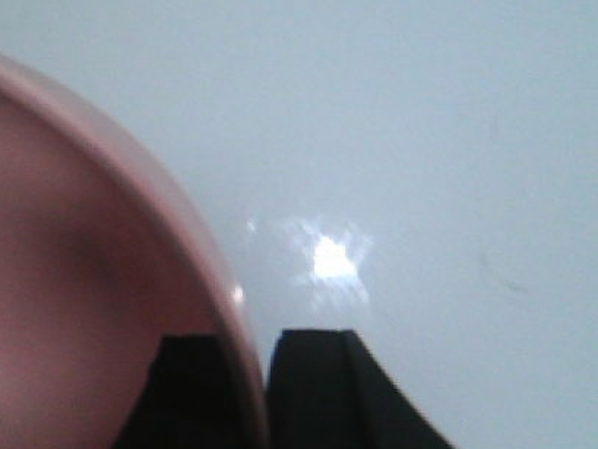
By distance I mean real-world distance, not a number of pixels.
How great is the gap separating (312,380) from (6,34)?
1.348 ft

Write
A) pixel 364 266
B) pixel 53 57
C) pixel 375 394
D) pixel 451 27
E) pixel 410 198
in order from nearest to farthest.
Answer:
pixel 375 394, pixel 364 266, pixel 410 198, pixel 53 57, pixel 451 27

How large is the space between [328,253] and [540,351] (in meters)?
0.110

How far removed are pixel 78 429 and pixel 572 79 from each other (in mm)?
396

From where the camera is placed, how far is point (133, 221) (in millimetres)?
144

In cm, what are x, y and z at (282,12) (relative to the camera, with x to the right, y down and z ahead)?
(-1.1, -14.0, 47.2)

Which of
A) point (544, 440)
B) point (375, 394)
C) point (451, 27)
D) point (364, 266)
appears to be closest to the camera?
point (375, 394)

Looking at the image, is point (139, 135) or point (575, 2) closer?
point (139, 135)

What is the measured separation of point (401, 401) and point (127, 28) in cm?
40.4

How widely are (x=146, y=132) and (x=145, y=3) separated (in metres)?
0.111

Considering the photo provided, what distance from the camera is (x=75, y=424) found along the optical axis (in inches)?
6.11

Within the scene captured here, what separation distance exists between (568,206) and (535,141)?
0.046 m

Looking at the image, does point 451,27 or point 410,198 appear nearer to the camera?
point 410,198

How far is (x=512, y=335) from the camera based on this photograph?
361 millimetres

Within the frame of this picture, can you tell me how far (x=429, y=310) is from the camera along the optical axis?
36.3 cm

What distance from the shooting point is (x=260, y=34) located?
0.459m

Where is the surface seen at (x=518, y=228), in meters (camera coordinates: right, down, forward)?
(0.116, 0.002, 0.395)

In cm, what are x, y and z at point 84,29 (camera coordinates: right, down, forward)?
(-13.7, -12.4, 44.7)

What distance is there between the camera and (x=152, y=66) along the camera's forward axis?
0.436 meters

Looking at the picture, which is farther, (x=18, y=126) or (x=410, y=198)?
(x=410, y=198)

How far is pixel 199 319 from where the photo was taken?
0.481 ft

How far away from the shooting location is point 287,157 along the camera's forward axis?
406mm

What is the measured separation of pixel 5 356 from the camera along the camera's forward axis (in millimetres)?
153
